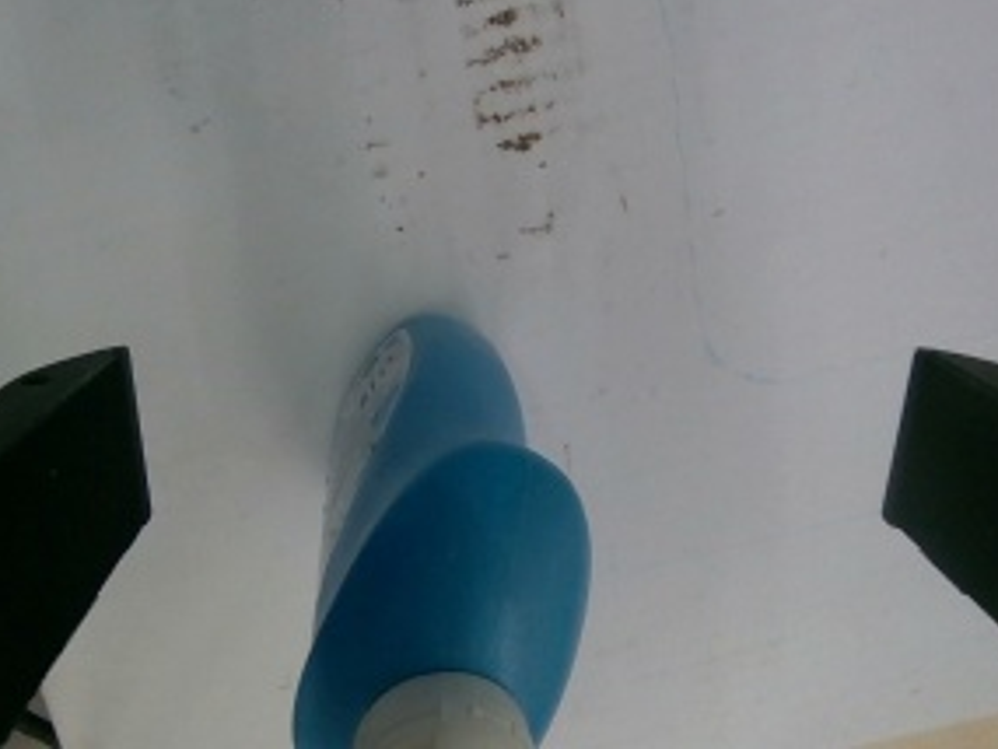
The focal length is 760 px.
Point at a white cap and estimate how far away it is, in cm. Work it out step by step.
Pixel: (442, 712)
Endpoints: (369, 710), (516, 710)
Apparent span = 516 − 369 = 147 px
Actual span ≈ 2.6 cm
Depth = focal length × actual span / apparent span = 760 × 2.6 / 147 = 13.4 cm
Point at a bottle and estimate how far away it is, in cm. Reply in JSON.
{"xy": [453, 600], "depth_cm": 14.3}
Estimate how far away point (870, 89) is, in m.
0.297
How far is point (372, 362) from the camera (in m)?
0.290
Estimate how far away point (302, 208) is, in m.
0.288
